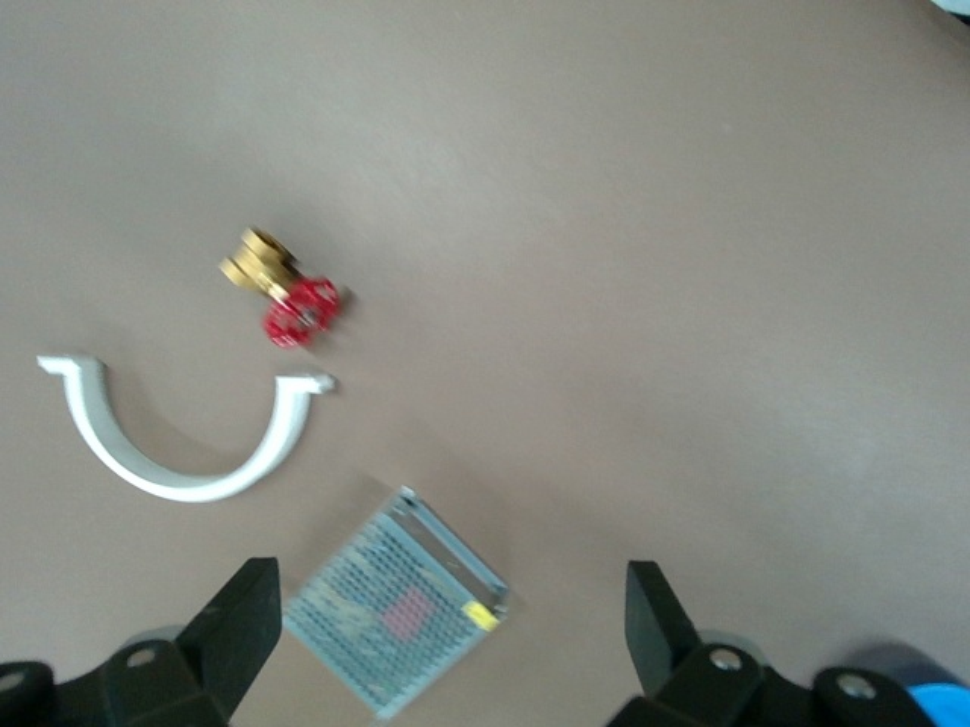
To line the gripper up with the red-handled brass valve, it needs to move 10.2 centimeters left.
